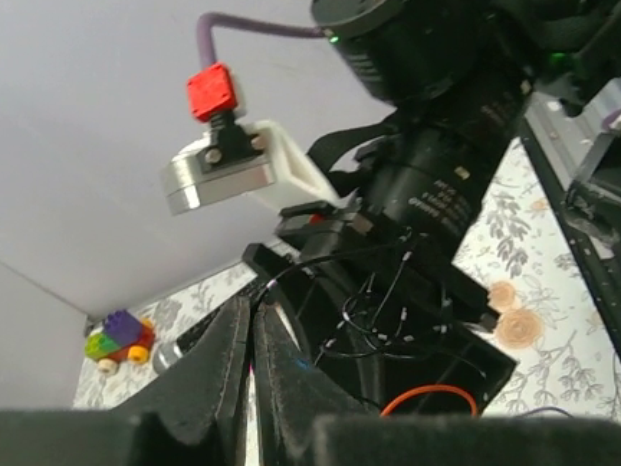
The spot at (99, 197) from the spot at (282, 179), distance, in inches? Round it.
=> about 23 in
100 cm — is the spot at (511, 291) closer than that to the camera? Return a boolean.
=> true
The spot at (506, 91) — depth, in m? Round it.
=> about 0.27 m
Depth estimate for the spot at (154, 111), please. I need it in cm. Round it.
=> about 66 cm
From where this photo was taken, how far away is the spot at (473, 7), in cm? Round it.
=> about 25 cm
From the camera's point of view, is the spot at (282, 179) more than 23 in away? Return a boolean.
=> false
